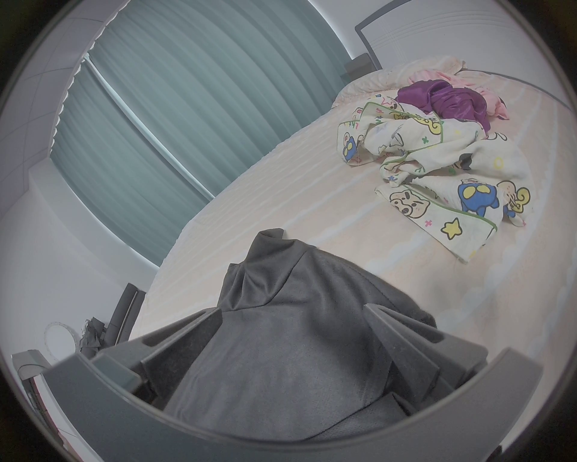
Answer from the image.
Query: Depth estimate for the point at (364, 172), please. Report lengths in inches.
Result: The depth is 9.6 in.
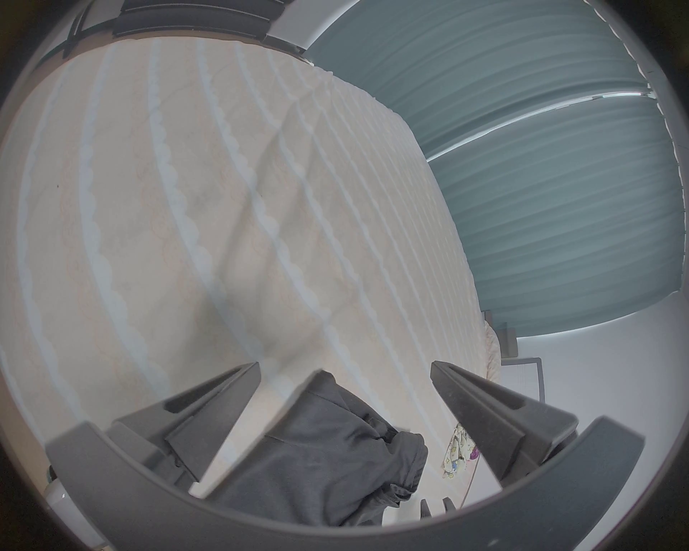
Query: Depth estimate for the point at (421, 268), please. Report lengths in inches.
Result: The depth is 17.4 in.
